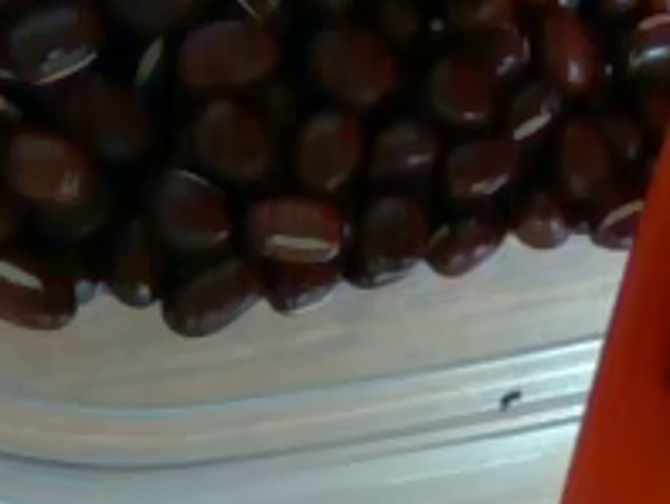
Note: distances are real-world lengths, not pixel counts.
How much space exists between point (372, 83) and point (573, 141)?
1.9 centimetres

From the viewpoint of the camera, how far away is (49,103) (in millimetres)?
92

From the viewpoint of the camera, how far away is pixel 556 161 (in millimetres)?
100

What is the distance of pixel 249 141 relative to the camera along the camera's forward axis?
3.65 inches

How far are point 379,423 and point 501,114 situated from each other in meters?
0.06

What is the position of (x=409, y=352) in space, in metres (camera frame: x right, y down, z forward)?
(0.010, 0.013, 0.146)

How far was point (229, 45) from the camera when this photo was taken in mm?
91

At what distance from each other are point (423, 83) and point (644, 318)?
0.04 meters

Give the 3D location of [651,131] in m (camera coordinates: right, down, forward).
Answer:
(0.030, -0.012, 0.102)

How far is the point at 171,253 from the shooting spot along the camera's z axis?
9.5cm

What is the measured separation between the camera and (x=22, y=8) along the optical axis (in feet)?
0.30

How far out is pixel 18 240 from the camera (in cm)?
9.2

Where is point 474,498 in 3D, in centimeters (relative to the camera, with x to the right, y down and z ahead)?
(1.0, 1.8, 8.0)

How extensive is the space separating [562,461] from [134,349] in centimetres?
3.8

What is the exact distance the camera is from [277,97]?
9.4 centimetres

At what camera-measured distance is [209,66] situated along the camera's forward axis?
0.09 meters
